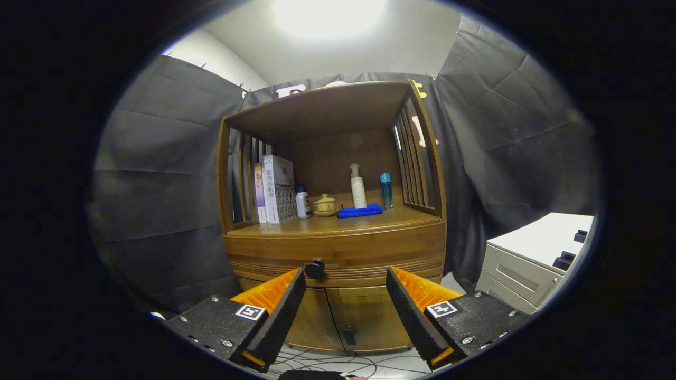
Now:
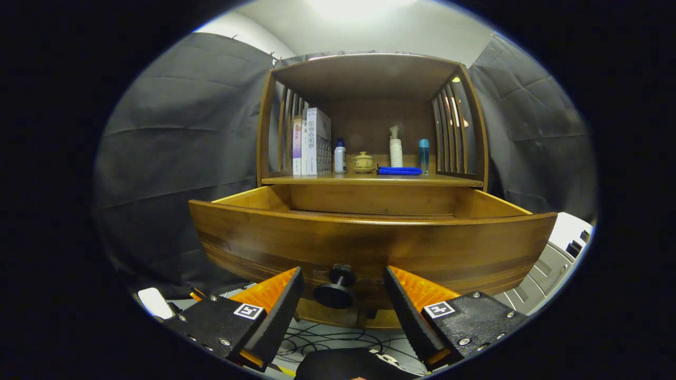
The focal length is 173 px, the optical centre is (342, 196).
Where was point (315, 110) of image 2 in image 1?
[271, 157]
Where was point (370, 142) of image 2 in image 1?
[334, 180]
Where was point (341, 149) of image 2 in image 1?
[302, 194]
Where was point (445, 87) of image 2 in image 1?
[400, 112]
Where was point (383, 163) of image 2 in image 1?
[348, 203]
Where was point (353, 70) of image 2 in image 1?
[302, 110]
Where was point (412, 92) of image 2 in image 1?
[369, 122]
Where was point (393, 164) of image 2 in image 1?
[356, 204]
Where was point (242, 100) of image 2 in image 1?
[213, 140]
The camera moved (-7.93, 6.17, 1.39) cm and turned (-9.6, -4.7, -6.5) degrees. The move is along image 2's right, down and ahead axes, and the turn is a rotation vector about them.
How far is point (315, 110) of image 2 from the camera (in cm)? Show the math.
Match in image 1: (271, 157)
Lens distortion: too large to triangulate
Estimated depth ~ 48.3 cm
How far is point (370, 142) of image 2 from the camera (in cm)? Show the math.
Match in image 1: (334, 180)
Lens distortion: too large to triangulate
Estimated depth ~ 65.9 cm
